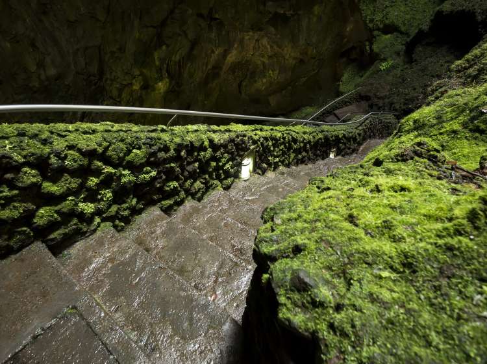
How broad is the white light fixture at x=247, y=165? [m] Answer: 0.12m.
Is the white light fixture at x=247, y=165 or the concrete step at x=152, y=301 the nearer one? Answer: The concrete step.
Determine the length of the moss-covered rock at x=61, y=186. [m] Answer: 0.21m.
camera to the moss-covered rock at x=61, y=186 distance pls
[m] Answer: 1.38m.
